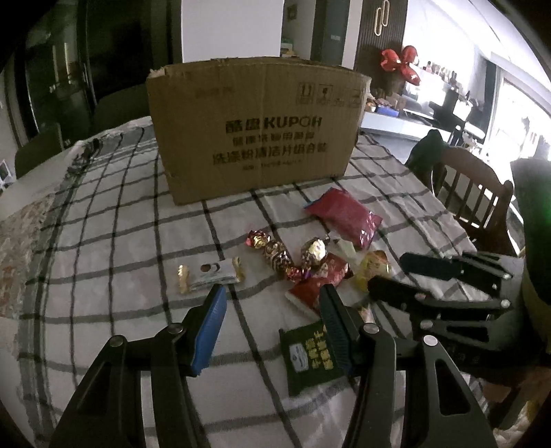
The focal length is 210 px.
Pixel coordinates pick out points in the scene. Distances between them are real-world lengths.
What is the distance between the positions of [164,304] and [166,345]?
10.5cm

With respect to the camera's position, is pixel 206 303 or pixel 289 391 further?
pixel 289 391

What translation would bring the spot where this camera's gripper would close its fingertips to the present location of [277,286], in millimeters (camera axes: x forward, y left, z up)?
(44, -4, -9)

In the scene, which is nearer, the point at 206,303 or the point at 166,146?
the point at 206,303

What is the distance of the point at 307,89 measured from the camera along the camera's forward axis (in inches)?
6.50

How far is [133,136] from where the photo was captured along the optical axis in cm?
37.7

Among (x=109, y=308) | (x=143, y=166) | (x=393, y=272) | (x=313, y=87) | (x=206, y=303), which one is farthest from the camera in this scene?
(x=143, y=166)

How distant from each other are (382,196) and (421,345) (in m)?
0.24

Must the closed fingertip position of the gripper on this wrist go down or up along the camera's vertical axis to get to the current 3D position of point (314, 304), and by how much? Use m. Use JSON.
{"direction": "down", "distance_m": 0.019}

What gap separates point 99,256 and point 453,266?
1.118ft

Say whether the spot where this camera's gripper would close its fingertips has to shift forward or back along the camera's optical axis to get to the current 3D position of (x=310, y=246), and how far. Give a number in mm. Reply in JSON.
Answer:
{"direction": "forward", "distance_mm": 48}

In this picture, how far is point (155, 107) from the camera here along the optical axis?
0.13 m

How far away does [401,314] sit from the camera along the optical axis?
155 mm

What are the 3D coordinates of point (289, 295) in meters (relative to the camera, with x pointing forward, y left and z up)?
(0.163, -0.013, -0.049)

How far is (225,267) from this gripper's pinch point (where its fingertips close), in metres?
0.06

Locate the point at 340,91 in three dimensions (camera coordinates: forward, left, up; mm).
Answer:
(175, -69, 148)

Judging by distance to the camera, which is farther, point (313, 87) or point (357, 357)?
point (313, 87)

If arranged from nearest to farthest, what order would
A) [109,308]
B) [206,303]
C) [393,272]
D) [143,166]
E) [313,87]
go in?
[206,303] < [109,308] < [313,87] < [393,272] < [143,166]

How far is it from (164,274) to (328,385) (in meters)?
0.17

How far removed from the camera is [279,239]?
0.21 metres

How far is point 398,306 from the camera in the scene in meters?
0.11

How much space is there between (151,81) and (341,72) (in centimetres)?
17.5

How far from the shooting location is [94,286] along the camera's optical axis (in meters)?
0.15

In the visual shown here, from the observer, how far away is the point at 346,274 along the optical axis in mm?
170

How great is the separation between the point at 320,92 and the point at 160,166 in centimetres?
25.4

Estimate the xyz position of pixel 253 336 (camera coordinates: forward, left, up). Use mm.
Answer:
(145, 15, -77)

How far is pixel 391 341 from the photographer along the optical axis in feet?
0.21
